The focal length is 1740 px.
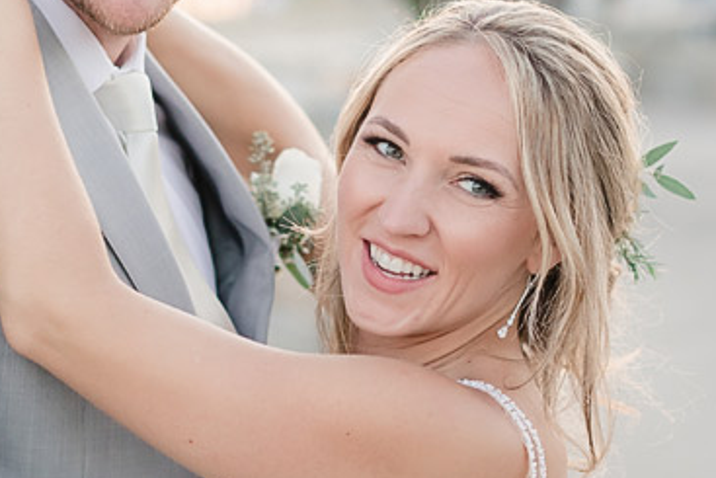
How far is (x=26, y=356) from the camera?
2.12m

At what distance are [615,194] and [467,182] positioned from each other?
236mm

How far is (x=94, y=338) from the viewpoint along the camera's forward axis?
2103 mm

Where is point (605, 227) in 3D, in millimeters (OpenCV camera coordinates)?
(366, -17, 2565)

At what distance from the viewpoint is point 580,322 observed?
8.46 ft

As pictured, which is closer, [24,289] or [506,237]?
[24,289]

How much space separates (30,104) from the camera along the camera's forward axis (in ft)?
6.97

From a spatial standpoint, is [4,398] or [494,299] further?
[494,299]

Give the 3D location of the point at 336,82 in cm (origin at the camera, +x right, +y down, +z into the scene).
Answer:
(-28, -203, 2255)

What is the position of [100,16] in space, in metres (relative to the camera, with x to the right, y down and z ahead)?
(-0.35, -0.30, 2.37)

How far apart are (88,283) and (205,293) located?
1.37 ft

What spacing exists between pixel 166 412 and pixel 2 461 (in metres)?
0.21

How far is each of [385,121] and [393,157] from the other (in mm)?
55

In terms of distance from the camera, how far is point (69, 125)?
88.5 inches

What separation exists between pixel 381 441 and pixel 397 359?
0.15 m

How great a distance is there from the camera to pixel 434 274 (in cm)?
246

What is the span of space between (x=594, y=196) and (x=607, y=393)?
52 centimetres

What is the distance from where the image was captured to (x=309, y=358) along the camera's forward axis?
7.54 feet

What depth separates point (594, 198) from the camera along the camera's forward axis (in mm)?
2492

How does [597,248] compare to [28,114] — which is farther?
[597,248]

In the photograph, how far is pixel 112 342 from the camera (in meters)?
2.12
